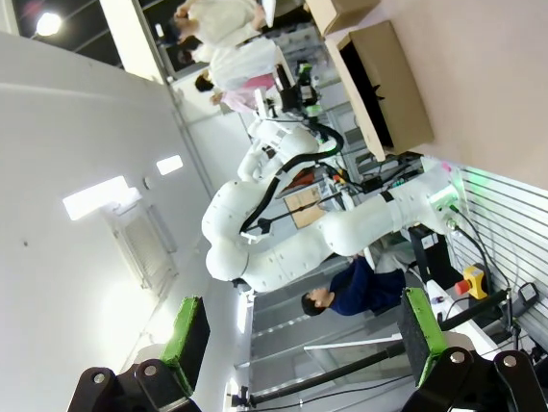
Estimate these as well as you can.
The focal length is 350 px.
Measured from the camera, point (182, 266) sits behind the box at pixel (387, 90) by three hundred two centimetres.
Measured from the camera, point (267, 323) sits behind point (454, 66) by four hundred fifty centimetres.
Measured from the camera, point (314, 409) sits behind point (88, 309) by one hundred three centimetres.
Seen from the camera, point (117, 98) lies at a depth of three hundred sixty centimetres.
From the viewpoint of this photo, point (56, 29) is four hundred fourteen centimetres away.
